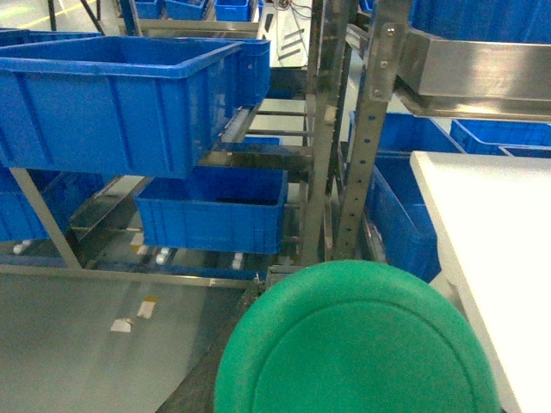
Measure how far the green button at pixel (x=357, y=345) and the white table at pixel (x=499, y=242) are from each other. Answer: Between the green button at pixel (x=357, y=345) and the white table at pixel (x=499, y=242), the distance is 443 mm.
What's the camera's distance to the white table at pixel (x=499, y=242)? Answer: The scene depth at the white table at pixel (x=499, y=242) is 430 mm.
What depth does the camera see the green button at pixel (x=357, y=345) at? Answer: The green button at pixel (x=357, y=345) has a depth from the camera of 70 mm.
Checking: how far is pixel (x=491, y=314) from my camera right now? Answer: From the lens, pixel (x=491, y=314) is about 351 mm away.
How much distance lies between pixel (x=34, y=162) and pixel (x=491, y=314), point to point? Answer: A string stretched from pixel (x=34, y=162) to pixel (x=491, y=314) would measure 676 mm.
